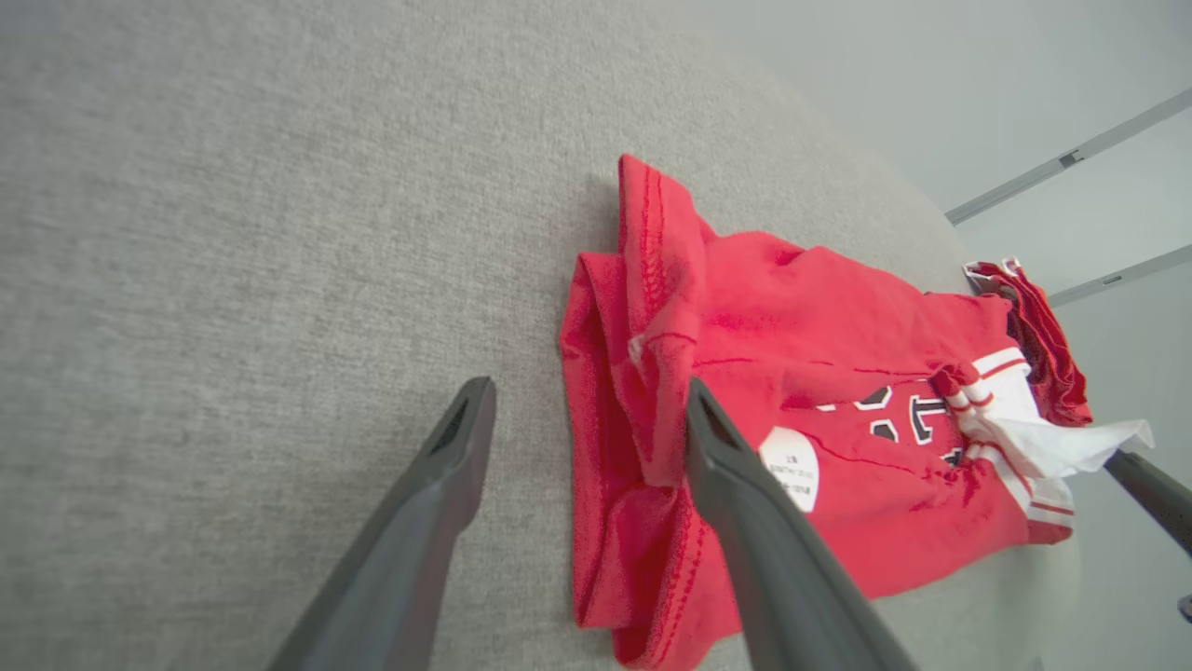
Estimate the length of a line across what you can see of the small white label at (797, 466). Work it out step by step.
Physical span: about 2.5 cm
Edge pixels: (771, 432), (817, 491)
Apparent span = sqrt((817 - 771)^2 + (491 - 432)^2) = 75 px
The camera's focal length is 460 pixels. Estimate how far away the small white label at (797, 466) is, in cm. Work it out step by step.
Distance = focal length * physical span / apparent span = 460 * 2.5 / 75 = 15.3 cm
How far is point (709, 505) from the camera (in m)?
0.083
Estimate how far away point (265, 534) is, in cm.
9.1
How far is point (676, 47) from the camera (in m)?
0.258
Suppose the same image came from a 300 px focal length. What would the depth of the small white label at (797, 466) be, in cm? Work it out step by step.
Distance = focal length * physical span / apparent span = 300 * 2.5 / 75 = 10.0 cm
